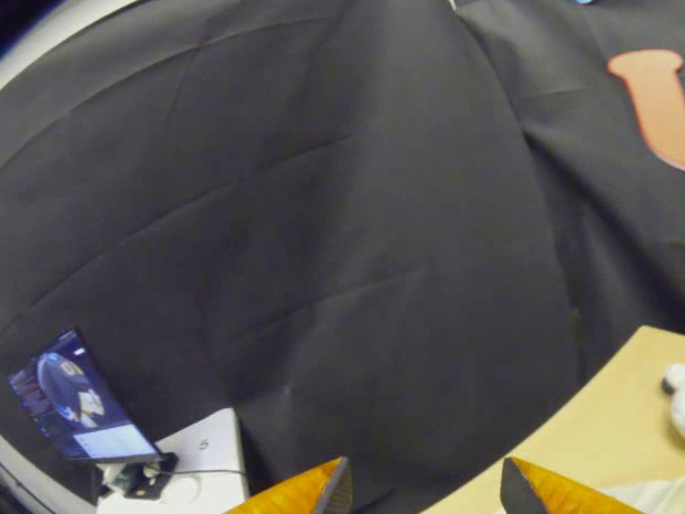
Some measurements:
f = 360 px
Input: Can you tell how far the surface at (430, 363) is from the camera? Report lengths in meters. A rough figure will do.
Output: 0.84 m.
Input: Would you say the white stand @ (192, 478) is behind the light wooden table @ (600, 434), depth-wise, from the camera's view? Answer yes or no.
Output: Yes.
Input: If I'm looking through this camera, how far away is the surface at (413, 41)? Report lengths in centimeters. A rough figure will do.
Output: 74 cm.
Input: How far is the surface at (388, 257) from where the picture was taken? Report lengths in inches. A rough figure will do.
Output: 32 in.
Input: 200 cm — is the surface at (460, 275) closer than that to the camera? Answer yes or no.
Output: Yes.
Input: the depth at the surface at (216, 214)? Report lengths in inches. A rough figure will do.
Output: 30 in.
